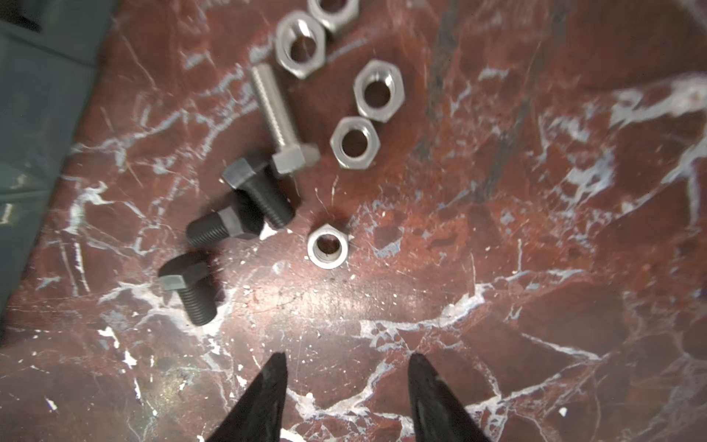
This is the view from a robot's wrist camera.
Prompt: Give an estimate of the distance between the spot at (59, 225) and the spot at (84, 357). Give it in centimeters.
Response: 9.5 cm

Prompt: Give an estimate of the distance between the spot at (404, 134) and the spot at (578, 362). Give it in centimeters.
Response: 19.0 cm

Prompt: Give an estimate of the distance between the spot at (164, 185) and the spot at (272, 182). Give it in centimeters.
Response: 7.1 cm

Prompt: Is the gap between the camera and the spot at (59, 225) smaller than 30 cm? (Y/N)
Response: Y

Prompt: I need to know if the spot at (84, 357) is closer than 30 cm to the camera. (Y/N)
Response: Y

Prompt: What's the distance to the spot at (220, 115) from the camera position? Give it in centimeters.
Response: 13.8 cm

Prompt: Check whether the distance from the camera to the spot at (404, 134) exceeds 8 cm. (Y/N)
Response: Y

